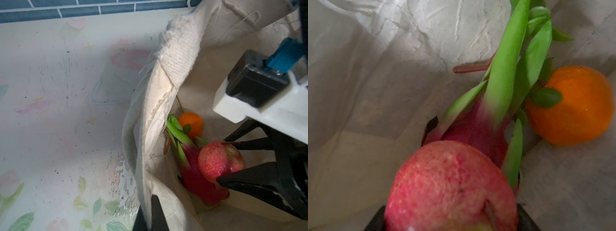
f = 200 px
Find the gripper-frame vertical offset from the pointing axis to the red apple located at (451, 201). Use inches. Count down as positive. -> -1.1
